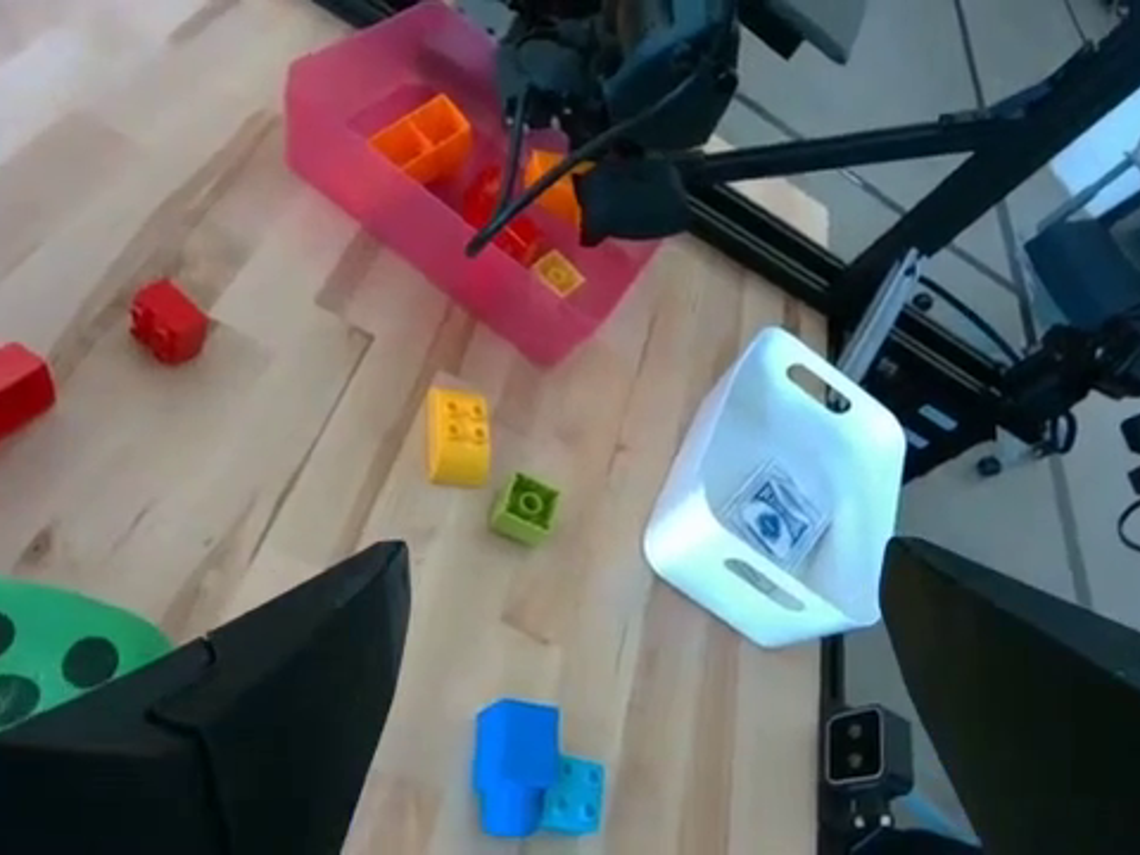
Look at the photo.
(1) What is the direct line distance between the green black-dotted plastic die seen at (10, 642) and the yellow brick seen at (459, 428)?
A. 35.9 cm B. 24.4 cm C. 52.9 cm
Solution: B
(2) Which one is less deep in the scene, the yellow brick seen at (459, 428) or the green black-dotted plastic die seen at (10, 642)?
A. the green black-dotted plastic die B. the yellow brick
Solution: A
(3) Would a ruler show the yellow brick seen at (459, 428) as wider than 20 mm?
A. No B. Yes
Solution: B
